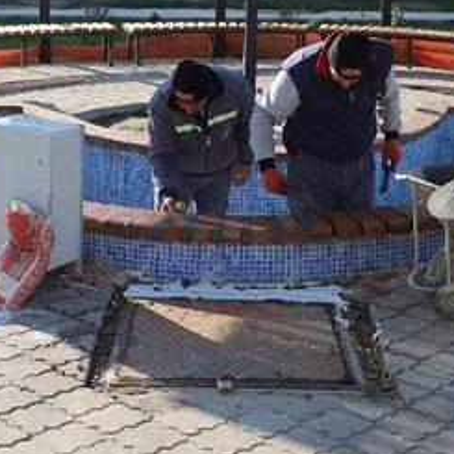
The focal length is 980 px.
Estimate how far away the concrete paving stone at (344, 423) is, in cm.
377.7
